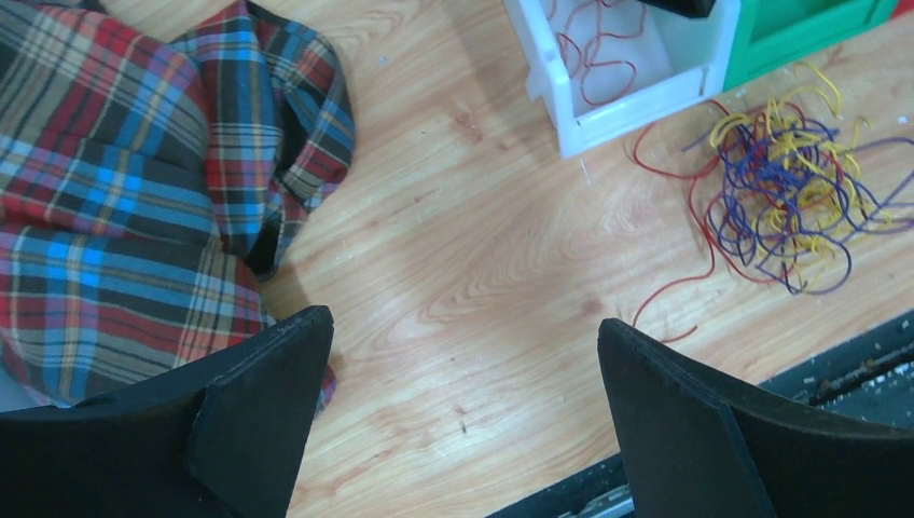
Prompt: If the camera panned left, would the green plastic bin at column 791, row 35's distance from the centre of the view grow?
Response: yes

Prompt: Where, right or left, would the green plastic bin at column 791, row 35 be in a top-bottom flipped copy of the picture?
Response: right

